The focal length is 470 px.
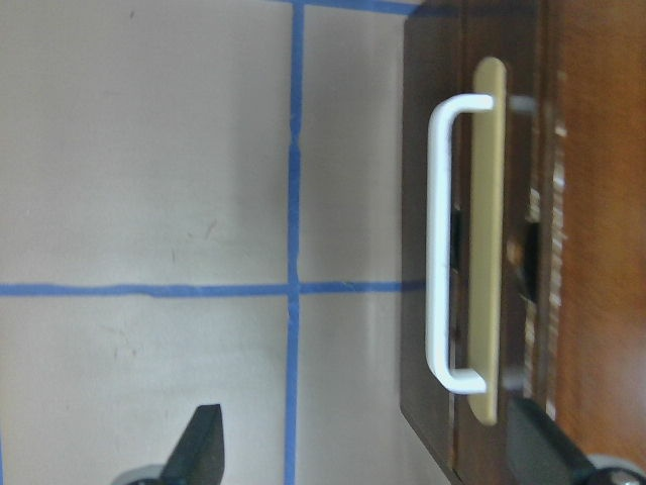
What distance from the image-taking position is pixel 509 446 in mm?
147

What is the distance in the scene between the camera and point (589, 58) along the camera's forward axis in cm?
22.0

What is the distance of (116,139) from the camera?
1.192 feet

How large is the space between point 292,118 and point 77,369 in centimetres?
26.9

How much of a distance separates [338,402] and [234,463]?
10.5cm

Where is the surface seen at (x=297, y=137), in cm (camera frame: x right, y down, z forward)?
(-2.5, -8.6, 38.8)

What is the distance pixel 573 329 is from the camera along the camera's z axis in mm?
231

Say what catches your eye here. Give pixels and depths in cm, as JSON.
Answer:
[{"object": "shut drawer", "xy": [416, 201], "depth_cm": 38.0}]

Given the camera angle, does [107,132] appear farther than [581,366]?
Yes

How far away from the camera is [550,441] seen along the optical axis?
119 mm

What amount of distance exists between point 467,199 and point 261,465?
297 mm

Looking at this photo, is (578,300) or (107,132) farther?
(107,132)

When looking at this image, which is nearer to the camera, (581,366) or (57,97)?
(581,366)

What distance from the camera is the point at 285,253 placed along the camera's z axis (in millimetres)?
397

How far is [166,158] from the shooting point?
371 millimetres

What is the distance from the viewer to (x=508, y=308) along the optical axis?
252 millimetres

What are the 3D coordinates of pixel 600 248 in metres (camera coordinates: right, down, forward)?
(0.135, 0.003, 0.230)

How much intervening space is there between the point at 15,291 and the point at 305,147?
255mm
